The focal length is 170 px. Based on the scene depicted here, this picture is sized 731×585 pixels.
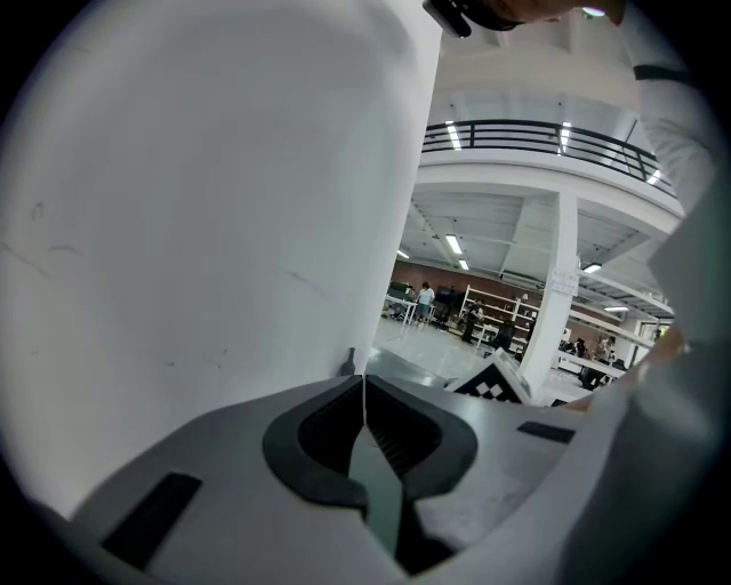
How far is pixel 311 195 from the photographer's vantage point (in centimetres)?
15.0

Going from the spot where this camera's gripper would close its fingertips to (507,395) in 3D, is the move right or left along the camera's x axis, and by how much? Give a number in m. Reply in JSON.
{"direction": "right", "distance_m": 0.116}

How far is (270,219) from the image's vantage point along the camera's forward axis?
0.127 meters

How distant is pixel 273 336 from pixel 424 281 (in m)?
5.368

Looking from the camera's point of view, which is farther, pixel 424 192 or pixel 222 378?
pixel 424 192

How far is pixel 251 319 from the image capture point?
0.134 m

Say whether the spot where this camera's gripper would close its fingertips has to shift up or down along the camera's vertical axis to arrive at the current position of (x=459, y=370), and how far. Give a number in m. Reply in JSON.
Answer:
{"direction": "down", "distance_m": 1.222}

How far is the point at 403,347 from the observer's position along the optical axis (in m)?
2.888

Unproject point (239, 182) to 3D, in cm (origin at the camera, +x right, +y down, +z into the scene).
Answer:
(-9.3, -8.2, 9.9)

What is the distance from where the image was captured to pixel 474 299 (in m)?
4.657

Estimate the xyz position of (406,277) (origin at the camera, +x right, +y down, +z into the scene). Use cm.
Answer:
(134.5, -50.5, 543.3)

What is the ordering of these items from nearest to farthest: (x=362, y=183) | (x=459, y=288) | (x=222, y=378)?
(x=222, y=378), (x=362, y=183), (x=459, y=288)

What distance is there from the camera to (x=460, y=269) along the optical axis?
4816 millimetres

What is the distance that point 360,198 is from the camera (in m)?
0.197

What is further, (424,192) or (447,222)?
(447,222)

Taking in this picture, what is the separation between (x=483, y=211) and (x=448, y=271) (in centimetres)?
269.4

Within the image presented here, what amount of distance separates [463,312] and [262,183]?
17.925 ft

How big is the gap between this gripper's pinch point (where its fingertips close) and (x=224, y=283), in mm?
130

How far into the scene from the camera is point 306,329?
183mm

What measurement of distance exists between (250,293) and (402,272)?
5631 mm

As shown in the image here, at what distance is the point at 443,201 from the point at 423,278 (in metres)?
2.751

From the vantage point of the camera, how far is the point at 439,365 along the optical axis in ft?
8.256

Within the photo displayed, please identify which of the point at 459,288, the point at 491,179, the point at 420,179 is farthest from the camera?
the point at 459,288

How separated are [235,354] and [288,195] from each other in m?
0.146

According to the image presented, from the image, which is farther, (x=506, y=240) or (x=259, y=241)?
(x=506, y=240)

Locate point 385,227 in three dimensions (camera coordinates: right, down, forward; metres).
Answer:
(0.032, -0.099, 0.252)

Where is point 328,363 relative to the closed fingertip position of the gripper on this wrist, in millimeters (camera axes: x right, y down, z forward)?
(-57, 44, 113)
